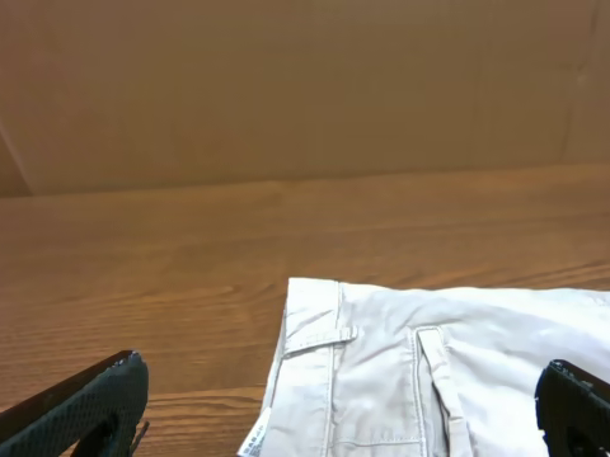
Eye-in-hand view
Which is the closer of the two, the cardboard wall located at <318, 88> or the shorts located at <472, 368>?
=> The closer one is the shorts.
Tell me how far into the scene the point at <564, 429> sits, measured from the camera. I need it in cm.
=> Roughly 8.0 centimetres from the viewpoint.
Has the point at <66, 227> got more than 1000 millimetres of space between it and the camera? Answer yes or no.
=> No.
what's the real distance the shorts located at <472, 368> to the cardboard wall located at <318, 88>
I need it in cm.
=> Best guess: 42.6 centimetres.
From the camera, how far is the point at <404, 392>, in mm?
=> That's 249 millimetres.
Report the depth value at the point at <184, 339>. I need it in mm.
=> 352 millimetres or so.
